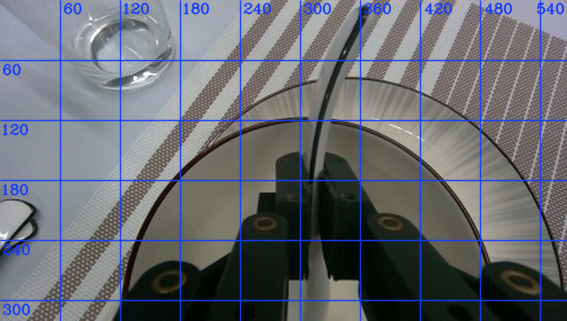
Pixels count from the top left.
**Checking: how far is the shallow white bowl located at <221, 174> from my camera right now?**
The depth is 11.2 cm.

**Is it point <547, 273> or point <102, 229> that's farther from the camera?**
It's point <102, 229>.

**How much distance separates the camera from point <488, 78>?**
The camera is 20.5 cm from point <488, 78>.

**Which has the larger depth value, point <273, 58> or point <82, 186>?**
Looks like point <273, 58>.

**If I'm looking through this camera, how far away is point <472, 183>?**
That's 16.3 cm.

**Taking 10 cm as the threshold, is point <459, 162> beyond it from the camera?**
yes

